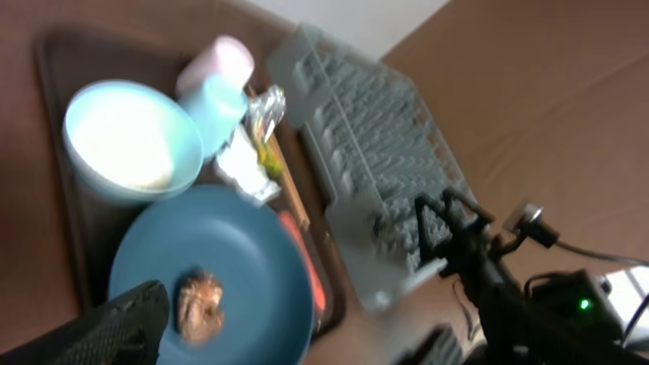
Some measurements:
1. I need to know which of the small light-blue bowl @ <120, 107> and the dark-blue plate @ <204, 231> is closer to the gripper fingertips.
Pretty sure it's the dark-blue plate.
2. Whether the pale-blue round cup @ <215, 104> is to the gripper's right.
No.
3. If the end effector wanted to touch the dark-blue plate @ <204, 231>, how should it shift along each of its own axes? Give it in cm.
Move 13.1 cm to the left, 12.9 cm down and 22.1 cm forward.
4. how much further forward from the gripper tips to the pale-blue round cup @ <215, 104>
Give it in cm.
It's 27.3 cm.
